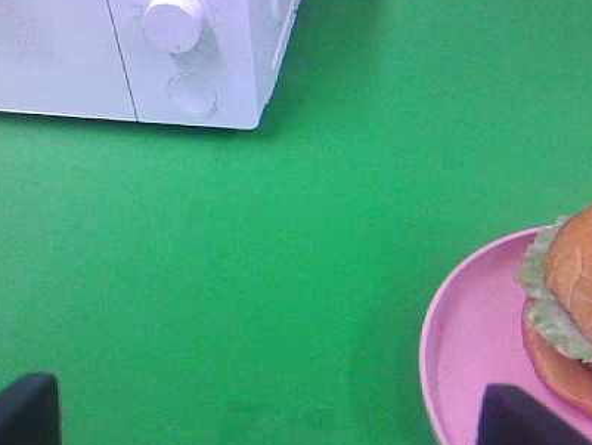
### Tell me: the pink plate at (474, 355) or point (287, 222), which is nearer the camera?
the pink plate at (474, 355)

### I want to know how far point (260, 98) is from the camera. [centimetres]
52.1 cm

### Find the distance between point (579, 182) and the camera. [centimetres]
50.1 cm

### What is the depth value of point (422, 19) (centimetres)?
63.3 cm

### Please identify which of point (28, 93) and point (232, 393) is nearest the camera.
point (232, 393)

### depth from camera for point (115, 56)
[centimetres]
49.8 cm

